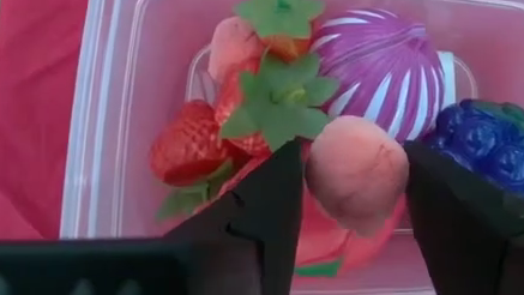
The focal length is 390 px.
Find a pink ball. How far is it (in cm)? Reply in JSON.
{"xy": [356, 175], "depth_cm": 9.1}
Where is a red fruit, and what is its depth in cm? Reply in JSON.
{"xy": [188, 150], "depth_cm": 13.0}
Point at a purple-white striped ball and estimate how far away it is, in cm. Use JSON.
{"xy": [374, 49], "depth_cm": 13.2}
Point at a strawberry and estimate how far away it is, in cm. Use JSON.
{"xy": [252, 144], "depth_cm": 12.1}
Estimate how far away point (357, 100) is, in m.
0.13
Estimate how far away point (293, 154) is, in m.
0.10
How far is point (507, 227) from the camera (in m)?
0.06
